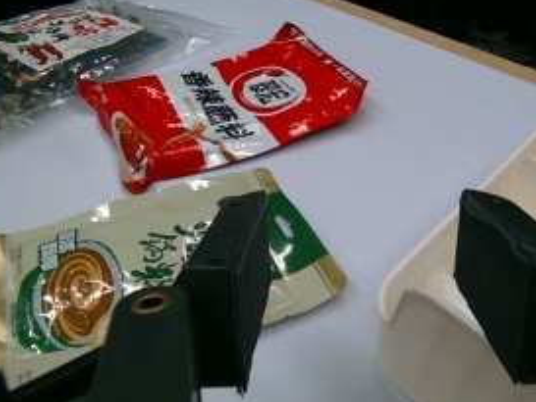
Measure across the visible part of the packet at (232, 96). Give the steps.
True size ≈ 20.9 cm
Opposite edges: (110, 136), (338, 63)
Size in pixels = √((338 − 110)² + (136 − 63)²) = 239 px
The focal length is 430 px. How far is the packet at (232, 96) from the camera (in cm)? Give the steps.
Depth = focal length × true size ÷ size in pixels = 430 × 20.9 ÷ 239 = 37.6 cm
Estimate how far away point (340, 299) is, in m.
0.24
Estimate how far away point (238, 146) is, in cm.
33.0
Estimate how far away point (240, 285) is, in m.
0.07
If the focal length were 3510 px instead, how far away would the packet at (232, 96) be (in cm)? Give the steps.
Depth = focal length × true size ÷ size in pixels = 3510 × 20.9 ÷ 239 = 306.9 cm
